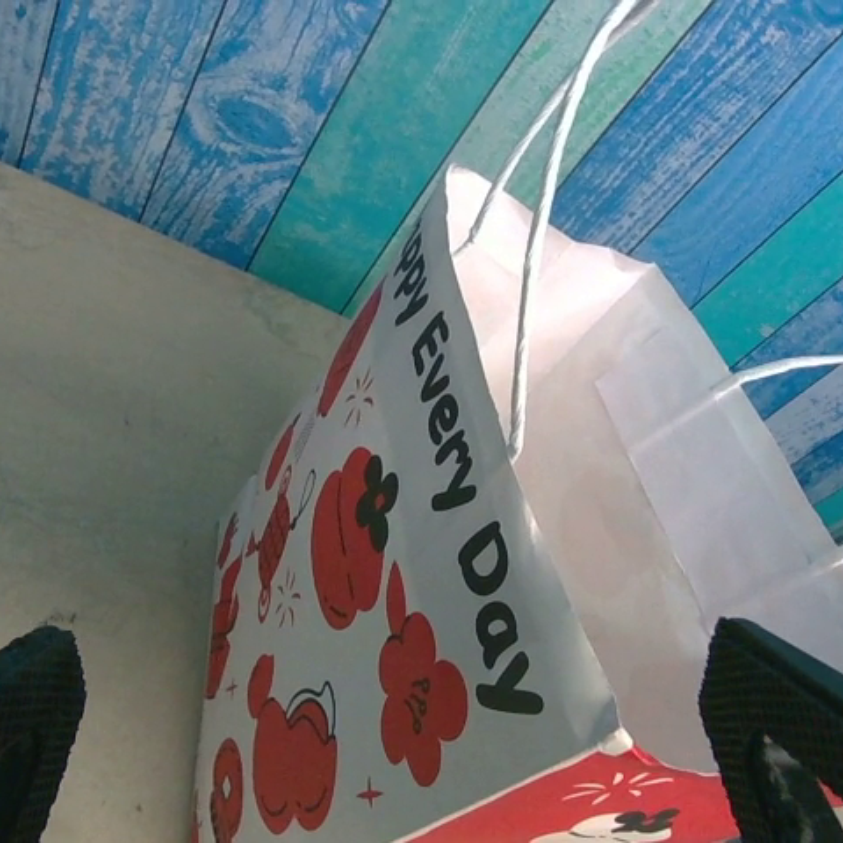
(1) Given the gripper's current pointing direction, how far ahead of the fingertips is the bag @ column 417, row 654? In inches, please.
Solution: 2
